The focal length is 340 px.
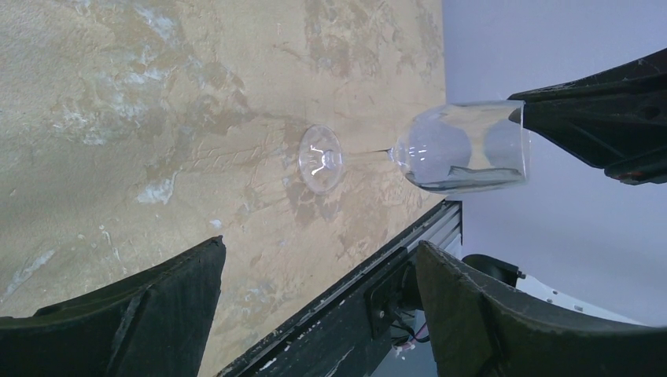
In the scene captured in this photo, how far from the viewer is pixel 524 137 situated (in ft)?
0.71

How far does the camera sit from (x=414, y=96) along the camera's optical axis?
0.52 m

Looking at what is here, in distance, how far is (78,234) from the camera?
0.570ft

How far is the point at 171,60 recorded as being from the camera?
0.21 meters

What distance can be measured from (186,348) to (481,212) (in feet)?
2.27

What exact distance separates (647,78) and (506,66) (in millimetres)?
476

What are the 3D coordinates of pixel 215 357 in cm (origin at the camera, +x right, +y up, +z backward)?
(-9.0, -12.1, -24.5)

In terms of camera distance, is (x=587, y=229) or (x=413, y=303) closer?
(x=413, y=303)

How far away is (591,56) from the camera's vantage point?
1.794 ft

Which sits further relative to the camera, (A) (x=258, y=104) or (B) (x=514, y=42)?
(B) (x=514, y=42)

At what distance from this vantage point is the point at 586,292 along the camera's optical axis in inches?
24.63

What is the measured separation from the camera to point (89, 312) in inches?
2.77

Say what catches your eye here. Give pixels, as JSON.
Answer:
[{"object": "wine glass", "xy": [465, 150]}]

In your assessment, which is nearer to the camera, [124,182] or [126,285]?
[126,285]

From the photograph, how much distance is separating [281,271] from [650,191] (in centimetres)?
61.3

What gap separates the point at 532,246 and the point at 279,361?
0.57m

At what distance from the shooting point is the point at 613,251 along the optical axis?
588mm

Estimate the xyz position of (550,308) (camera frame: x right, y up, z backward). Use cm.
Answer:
(5.1, -2.8, -8.0)
